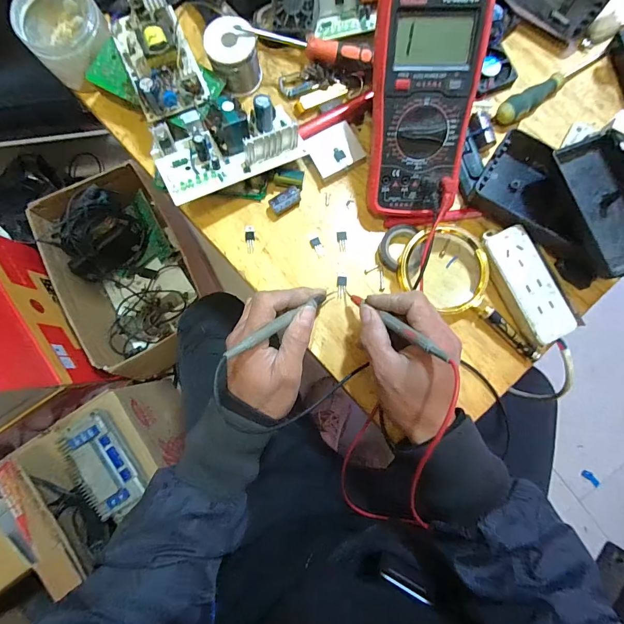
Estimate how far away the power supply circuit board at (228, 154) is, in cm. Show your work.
Edge pixels: (157, 178), (295, 122)
Physical span parallel to the image plane ≈ 14.9 cm
Span in pixels = √((295 − 157)² + (178 − 122)²) = 149 px
Focal length ≈ 370 px
Depth = focal length × physical span ÷ span in pixels = 370 × 14.9 ÷ 149 = 37.0 cm
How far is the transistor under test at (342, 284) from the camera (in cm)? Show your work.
Edge pixels: (341, 272), (341, 298)
Physical span parallel to the image plane ≈ 2.7 cm
Span in pixels = 298 − 272 = 26 px
Depth = focal length × physical span ÷ span in pixels = 370 × 2.7 ÷ 26 = 38.4 cm
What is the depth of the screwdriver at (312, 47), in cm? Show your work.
Edge pixels: (237, 32), (373, 58)
Physical span parallel to the image plane ≈ 14.6 cm
Span in pixels = √((373 − 237)² + (58 − 32)²) = 138 px
Depth = focal length × physical span ÷ span in pixels = 370 × 14.6 ÷ 138 = 39.1 cm
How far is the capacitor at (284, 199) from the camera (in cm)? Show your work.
Edge pixels: (270, 210), (301, 191)
Physical span parallel to the image plane ≈ 3.9 cm
Span in pixels = √((301 − 270)² + (210 − 191)²) = 36 px
Depth = focal length × physical span ÷ span in pixels = 370 × 3.9 ÷ 36 = 40.1 cm
